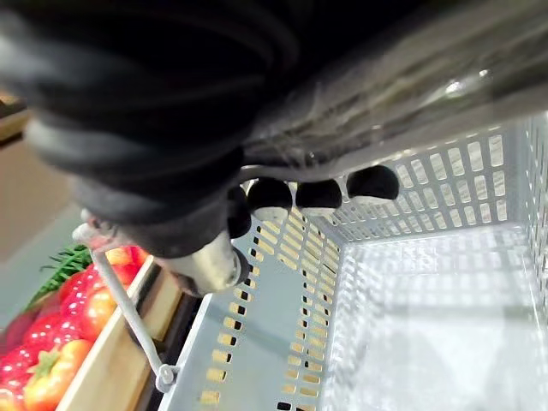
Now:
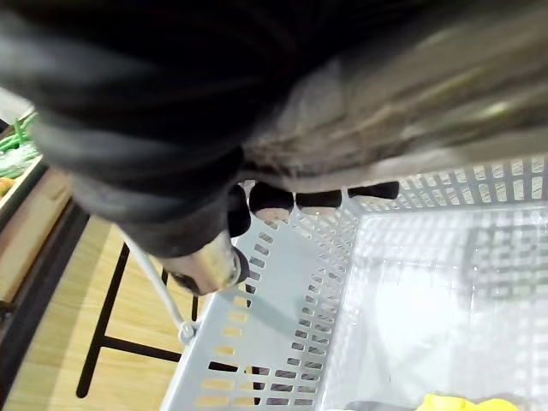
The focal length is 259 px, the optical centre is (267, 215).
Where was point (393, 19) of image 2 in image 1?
on the gripper
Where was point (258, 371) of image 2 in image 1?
out of view
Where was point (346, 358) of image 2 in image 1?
out of view
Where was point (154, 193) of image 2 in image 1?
on the gripper
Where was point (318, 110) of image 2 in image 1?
moved
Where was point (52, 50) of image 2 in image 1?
on the gripper
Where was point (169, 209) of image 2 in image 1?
on the gripper
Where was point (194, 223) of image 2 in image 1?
on the gripper
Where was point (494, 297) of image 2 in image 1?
out of view
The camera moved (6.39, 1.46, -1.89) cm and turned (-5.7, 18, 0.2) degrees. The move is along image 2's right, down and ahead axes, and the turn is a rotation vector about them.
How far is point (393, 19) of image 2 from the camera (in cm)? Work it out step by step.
Match in image 1: it moves with the camera, so can't triangulate
Depth ≈ 4.6 cm
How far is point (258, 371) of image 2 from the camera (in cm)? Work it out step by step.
Match in image 1: out of view, so can't triangulate
Depth ≈ 23.6 cm
